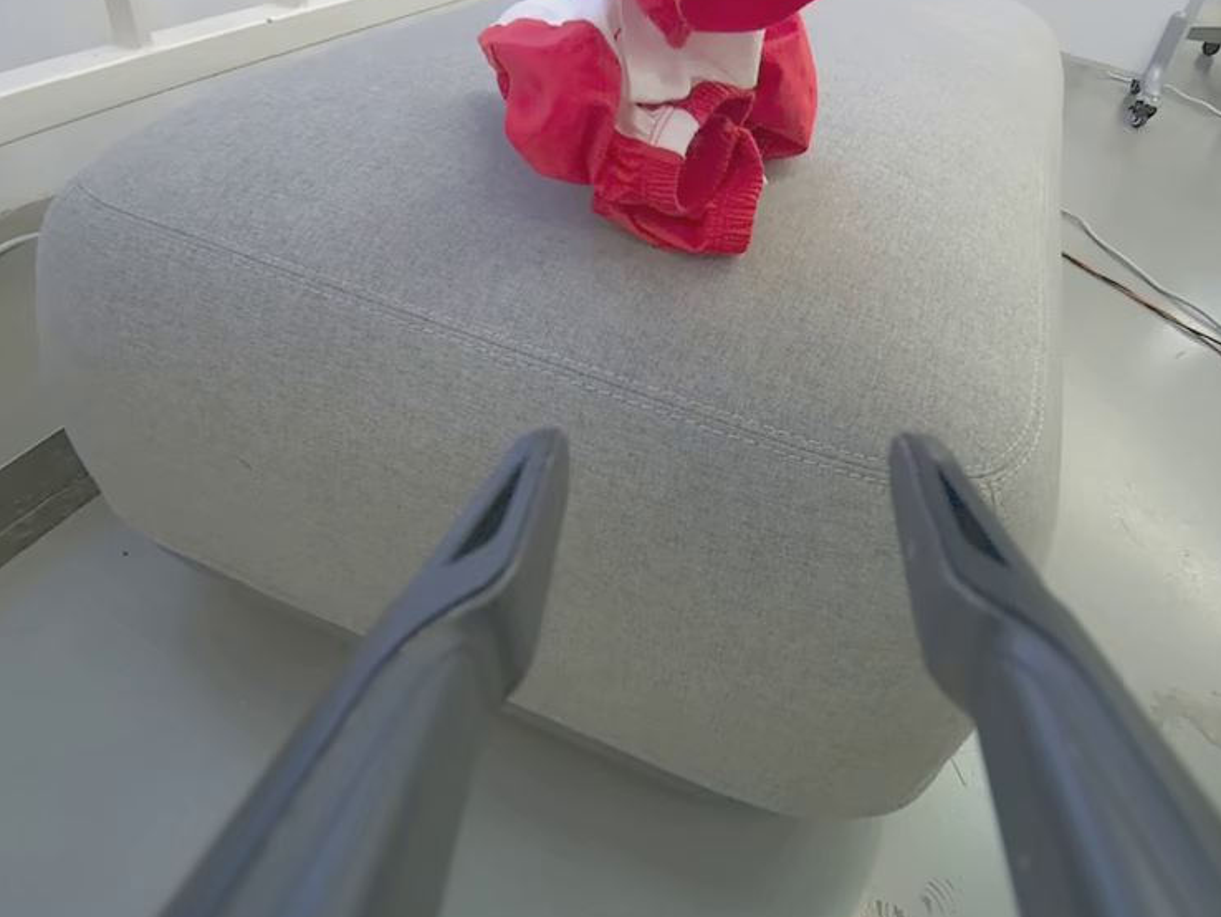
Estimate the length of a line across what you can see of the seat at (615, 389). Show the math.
Real span ≈ 53.0 cm
Opposite edges: (48, 395), (1060, 386)
Span in pixels = √((1060 − 48)² + (395 − 386)²) = 1012 px
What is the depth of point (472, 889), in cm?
46.4
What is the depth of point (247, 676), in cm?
53.7
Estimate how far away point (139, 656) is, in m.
0.532
